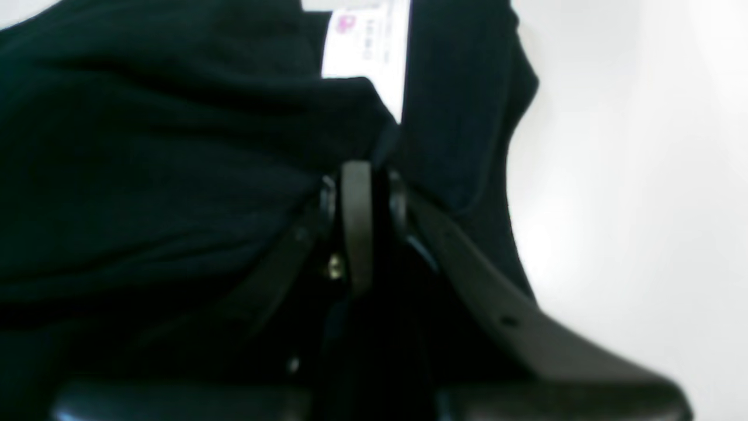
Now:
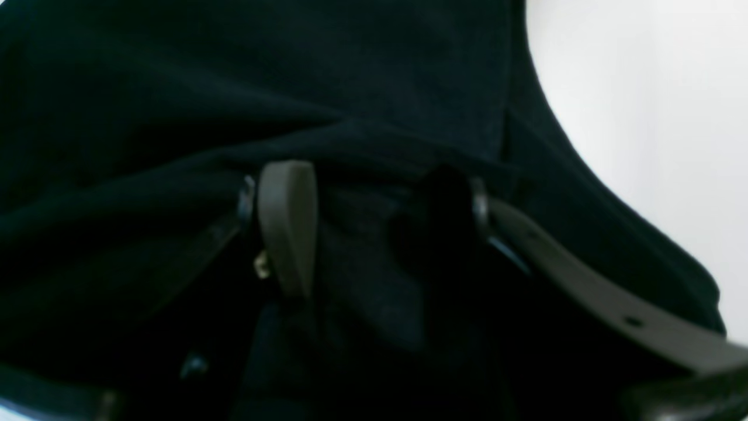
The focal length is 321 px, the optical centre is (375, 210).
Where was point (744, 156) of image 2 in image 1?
[687, 355]
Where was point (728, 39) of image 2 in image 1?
[686, 217]
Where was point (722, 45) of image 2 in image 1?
[678, 223]
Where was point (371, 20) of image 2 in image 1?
[312, 140]
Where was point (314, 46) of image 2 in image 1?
[249, 156]
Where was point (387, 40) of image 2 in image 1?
[323, 163]
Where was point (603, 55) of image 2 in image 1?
[545, 215]
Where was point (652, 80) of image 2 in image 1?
[594, 251]
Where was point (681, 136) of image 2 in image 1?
[618, 320]
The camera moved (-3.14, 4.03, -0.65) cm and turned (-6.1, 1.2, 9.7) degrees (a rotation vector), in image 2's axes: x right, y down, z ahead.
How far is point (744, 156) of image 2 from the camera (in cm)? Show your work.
In image 1: (687, 355)
Lens distortion: too large to triangulate
Depth ≈ 12.1 cm
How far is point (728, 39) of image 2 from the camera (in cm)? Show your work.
In image 1: (686, 217)
Lens distortion: too large to triangulate
Depth ≈ 12.8 cm
